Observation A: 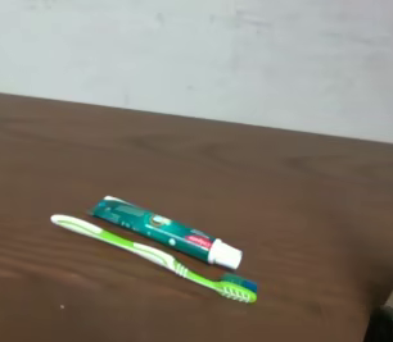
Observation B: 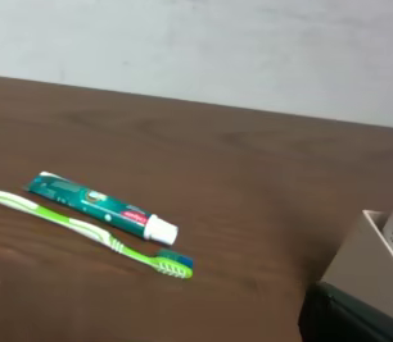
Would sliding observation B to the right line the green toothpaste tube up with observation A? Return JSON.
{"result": "yes"}
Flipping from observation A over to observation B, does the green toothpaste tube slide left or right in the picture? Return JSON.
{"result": "left"}
